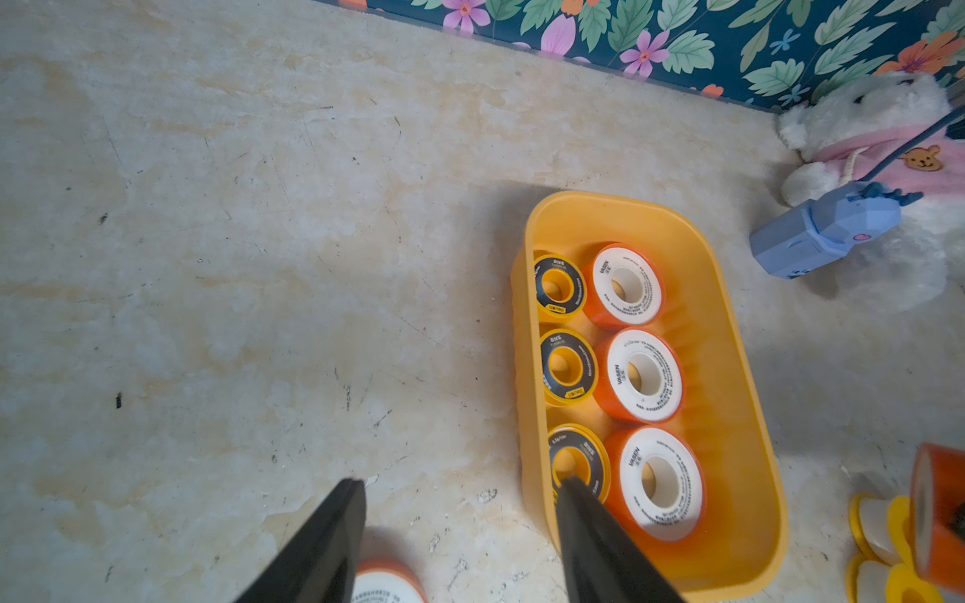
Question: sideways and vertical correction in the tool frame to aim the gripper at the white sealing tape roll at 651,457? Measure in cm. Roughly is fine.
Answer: right: 13 / down: 12

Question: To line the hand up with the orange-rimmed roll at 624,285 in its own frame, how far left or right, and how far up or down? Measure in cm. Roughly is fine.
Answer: right: 13 / down: 3

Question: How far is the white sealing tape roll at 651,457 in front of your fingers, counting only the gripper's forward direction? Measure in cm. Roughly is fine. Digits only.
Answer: 11

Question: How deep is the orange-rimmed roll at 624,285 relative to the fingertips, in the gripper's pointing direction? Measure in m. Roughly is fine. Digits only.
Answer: 0.20

